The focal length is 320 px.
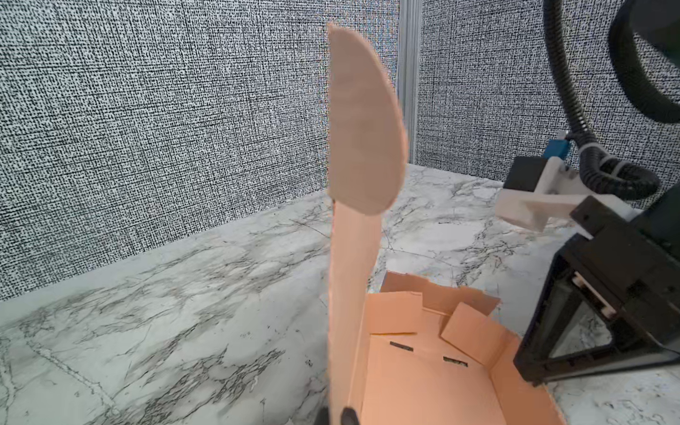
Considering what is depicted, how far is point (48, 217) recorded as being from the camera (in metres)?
0.434

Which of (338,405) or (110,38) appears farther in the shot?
(110,38)

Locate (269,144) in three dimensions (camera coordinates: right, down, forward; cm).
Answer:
(-13.9, -12.1, 63.7)

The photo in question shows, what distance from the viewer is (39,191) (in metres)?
0.424

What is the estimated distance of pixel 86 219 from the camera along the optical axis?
1.516ft

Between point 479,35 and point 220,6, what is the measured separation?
0.498 metres

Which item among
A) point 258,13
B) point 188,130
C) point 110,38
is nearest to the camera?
point 110,38

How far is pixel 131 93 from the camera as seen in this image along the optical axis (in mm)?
476

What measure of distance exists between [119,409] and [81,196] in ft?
1.121

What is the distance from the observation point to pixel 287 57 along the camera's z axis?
628 millimetres

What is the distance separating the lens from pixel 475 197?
0.578 metres

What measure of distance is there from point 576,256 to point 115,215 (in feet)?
1.861

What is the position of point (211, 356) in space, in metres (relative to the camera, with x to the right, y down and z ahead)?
(-0.118, 0.125, 0.280)

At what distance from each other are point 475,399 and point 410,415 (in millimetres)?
50

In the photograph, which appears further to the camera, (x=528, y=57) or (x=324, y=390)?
(x=528, y=57)

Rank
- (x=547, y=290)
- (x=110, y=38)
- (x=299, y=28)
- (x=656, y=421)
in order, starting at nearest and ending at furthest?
1. (x=547, y=290)
2. (x=656, y=421)
3. (x=110, y=38)
4. (x=299, y=28)

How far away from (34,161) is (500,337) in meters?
0.573

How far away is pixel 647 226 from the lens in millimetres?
152

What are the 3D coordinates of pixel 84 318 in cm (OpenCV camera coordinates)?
(-28.8, 11.2, 34.0)

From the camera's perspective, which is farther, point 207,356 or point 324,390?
point 207,356

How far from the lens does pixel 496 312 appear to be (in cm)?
31.1

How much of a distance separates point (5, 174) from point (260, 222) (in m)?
0.333

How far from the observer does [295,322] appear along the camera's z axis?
1.032 feet
